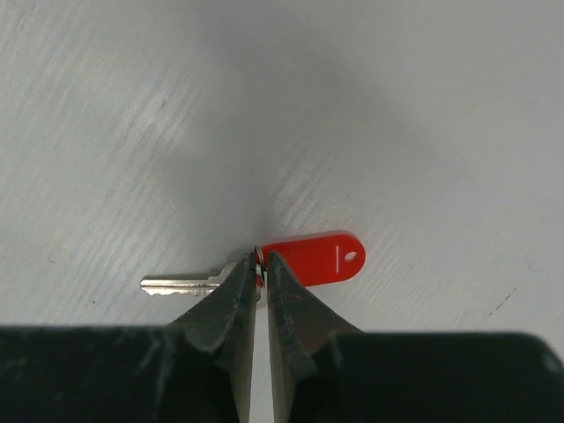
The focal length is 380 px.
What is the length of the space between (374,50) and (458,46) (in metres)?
0.03

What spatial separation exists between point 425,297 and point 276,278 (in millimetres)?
98

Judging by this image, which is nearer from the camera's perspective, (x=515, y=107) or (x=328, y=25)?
(x=328, y=25)

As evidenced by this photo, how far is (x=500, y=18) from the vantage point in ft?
0.48

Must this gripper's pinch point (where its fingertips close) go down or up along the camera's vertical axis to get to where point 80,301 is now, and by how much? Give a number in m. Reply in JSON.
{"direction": "down", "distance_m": 0.018}

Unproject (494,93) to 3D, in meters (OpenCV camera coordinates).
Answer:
(0.085, -0.047, 0.155)

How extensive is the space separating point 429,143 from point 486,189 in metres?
0.04

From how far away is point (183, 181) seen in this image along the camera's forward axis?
145 mm

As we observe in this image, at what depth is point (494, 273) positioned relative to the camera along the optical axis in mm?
182

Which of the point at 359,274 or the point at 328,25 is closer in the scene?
the point at 328,25

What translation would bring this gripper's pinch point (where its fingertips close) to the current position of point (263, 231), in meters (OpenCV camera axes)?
(0.001, -0.011, 0.008)

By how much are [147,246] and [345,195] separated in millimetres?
83

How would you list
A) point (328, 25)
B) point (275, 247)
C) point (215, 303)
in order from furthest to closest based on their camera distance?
point (275, 247)
point (328, 25)
point (215, 303)

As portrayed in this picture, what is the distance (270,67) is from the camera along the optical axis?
0.14 metres

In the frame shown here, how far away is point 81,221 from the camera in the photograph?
14.3 centimetres

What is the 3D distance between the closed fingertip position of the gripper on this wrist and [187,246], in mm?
31

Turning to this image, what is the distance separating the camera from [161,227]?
14.9cm

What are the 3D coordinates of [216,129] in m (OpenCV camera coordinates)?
(-0.025, -0.030, 0.141)

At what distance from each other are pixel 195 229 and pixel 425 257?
0.10m

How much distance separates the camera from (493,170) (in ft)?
0.54

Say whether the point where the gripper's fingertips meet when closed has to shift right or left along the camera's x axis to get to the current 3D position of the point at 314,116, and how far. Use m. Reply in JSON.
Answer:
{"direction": "right", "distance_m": 0.021}

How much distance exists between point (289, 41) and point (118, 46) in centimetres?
5.9

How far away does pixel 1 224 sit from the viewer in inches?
5.45

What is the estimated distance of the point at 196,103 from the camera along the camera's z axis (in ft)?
0.45

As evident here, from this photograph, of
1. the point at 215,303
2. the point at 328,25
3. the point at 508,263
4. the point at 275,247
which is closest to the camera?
the point at 215,303

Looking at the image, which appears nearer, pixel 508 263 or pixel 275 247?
pixel 275 247

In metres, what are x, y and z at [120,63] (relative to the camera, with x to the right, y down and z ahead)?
(-0.056, -0.051, 0.129)
